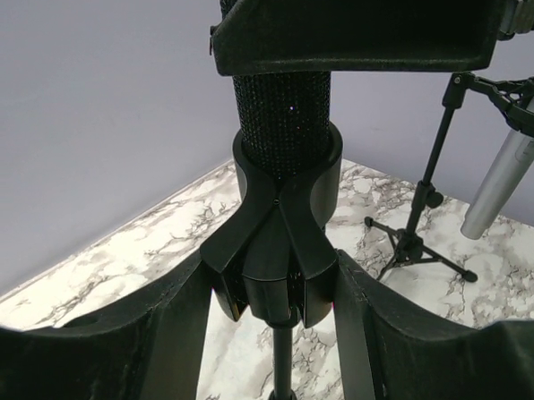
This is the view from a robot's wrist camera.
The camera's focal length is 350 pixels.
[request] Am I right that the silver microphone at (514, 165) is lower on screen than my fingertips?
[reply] No
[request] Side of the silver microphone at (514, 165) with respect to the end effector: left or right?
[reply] Right
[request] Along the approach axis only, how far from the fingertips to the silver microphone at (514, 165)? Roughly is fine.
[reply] 7 in
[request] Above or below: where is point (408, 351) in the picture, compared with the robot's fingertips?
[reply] Below
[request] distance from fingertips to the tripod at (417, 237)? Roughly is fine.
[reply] 16 in
